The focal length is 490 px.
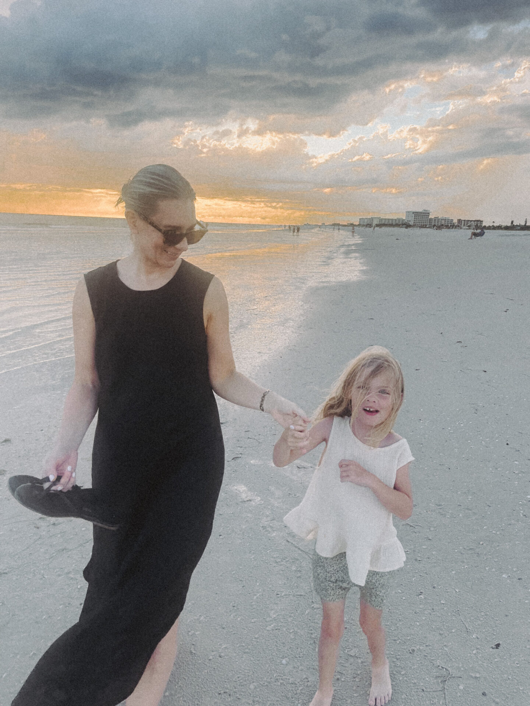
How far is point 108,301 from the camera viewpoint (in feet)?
6.53

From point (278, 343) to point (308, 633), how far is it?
215 inches

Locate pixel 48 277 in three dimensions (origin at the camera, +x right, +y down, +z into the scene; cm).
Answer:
(-683, -239, 1531)

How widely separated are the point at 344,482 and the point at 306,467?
2.08m

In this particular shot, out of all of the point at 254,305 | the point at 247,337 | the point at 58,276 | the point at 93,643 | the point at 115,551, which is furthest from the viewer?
the point at 58,276

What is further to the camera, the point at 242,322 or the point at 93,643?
the point at 242,322

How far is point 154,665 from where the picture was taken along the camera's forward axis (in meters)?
2.07

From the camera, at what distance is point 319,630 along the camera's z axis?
8.23 feet

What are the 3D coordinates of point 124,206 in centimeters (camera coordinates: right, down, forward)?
(-58, -60, 199)

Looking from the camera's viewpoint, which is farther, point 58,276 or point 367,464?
point 58,276

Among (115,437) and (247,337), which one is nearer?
(115,437)

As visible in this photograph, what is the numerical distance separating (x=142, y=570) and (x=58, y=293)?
11856mm

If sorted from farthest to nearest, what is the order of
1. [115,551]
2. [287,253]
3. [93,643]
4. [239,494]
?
1. [287,253]
2. [239,494]
3. [115,551]
4. [93,643]

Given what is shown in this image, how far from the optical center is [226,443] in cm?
443

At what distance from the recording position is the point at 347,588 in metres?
2.10

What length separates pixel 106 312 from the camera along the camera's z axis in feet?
6.52

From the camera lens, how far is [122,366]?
199 centimetres

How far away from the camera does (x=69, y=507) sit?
186 cm

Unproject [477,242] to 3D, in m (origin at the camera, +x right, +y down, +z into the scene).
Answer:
(20.38, -10.62, 46.47)

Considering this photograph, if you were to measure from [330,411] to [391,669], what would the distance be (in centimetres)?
129

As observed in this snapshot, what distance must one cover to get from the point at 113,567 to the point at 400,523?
2.11 meters

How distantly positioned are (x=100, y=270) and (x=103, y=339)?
310 millimetres

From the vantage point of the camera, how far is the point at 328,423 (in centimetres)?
212
